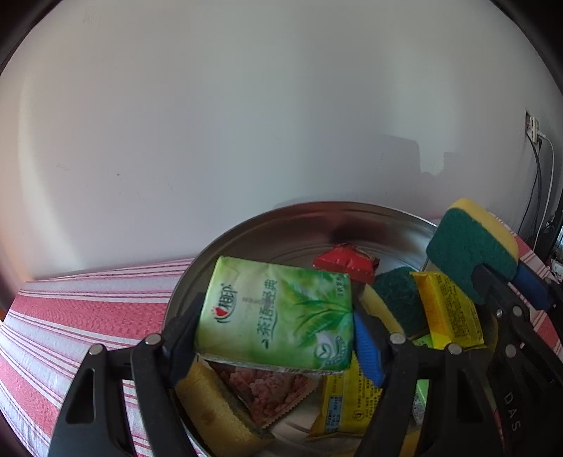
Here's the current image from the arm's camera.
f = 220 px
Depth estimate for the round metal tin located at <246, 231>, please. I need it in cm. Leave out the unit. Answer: 20.0
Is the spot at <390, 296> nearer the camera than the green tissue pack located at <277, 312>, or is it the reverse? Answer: green tissue pack located at <277, 312>
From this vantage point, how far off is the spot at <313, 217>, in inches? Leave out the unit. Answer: 8.4
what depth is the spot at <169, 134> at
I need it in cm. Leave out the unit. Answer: 19.3
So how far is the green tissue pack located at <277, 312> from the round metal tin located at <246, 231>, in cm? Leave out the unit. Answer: 12.4
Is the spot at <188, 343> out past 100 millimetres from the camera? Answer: no
